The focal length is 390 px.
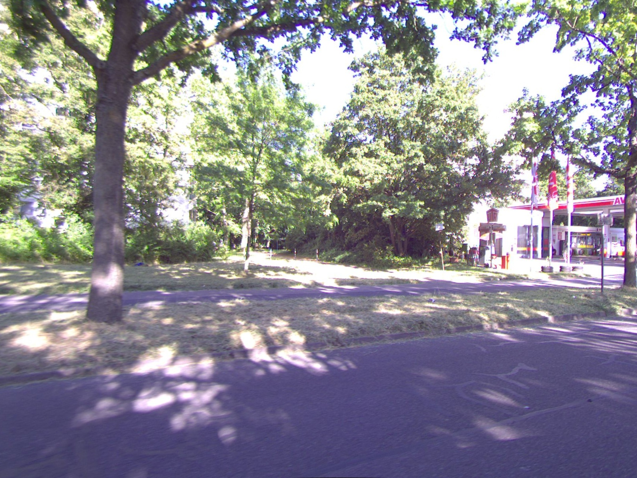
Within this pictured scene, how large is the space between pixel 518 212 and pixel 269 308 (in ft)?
112

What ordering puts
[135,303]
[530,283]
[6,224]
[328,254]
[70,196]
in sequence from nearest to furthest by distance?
[135,303], [530,283], [6,224], [70,196], [328,254]

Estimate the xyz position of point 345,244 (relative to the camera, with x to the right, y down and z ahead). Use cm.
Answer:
(249, 47, 3508)

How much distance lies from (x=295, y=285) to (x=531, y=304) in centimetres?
723

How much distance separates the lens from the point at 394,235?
26372 mm

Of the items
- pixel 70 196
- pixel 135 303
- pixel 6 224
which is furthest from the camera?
pixel 70 196

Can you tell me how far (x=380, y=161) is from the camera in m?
22.7

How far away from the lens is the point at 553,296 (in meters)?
10.8

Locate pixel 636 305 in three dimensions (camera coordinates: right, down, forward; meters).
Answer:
(8.83, 1.78, 10.34)

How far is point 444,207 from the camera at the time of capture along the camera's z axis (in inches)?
819

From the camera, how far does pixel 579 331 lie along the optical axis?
7.21m

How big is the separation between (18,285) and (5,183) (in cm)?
1333

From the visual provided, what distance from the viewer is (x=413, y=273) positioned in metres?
19.1

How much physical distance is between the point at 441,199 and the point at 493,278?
232 inches

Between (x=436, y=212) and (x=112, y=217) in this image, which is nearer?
(x=112, y=217)

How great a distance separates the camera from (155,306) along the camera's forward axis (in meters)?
8.31

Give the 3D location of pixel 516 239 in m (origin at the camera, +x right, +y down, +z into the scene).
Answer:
(20.28, 0.05, 38.78)

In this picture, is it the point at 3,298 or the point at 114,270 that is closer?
the point at 114,270

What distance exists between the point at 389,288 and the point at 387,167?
39.9 feet

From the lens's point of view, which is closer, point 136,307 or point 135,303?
point 136,307

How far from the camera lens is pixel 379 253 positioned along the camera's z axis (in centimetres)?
2501

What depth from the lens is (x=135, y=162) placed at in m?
20.8

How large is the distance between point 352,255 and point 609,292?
17759mm
